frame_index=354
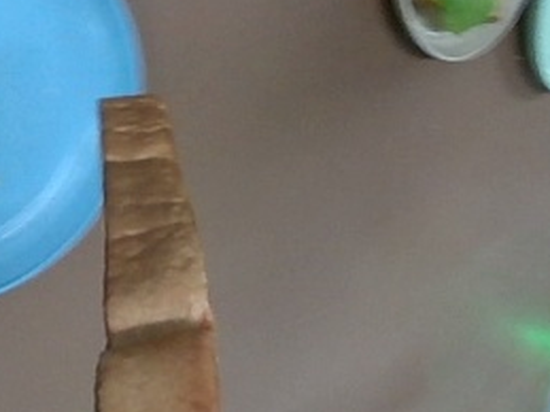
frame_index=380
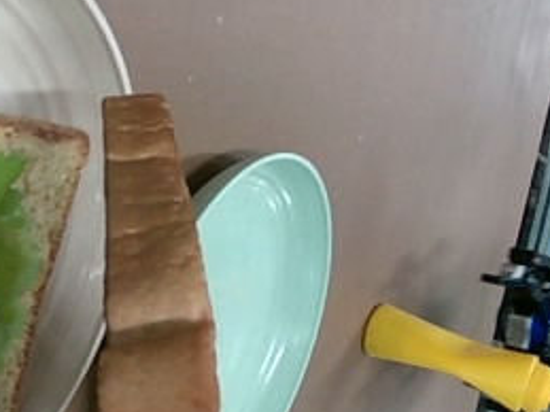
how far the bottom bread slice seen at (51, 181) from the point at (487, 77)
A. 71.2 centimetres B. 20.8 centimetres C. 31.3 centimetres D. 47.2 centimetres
A. 71.2 centimetres

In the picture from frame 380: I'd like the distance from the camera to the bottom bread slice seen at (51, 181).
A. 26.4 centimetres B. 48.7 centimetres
A. 26.4 centimetres

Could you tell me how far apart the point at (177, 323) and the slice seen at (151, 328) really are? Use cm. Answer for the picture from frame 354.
0.4 centimetres.

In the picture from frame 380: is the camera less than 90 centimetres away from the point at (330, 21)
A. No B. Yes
B. Yes

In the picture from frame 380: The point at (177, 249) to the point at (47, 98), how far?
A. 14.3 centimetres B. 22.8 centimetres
A. 14.3 centimetres

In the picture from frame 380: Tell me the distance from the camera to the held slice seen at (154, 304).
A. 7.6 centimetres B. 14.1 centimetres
B. 14.1 centimetres

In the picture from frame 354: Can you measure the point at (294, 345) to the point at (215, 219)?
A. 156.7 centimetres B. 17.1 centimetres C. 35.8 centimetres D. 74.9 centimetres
B. 17.1 centimetres

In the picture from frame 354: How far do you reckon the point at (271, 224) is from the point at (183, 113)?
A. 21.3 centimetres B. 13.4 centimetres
B. 13.4 centimetres

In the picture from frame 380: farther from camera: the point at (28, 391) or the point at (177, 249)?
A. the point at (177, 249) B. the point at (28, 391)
B. the point at (28, 391)

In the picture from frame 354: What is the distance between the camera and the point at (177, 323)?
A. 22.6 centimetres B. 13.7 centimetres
B. 13.7 centimetres

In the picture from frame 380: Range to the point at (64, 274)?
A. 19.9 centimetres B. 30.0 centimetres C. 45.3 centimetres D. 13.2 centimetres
B. 30.0 centimetres

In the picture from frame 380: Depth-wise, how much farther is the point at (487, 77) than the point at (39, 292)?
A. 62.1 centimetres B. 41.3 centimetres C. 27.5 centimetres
A. 62.1 centimetres

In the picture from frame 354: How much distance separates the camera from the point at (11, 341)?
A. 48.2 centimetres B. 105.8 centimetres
A. 48.2 centimetres

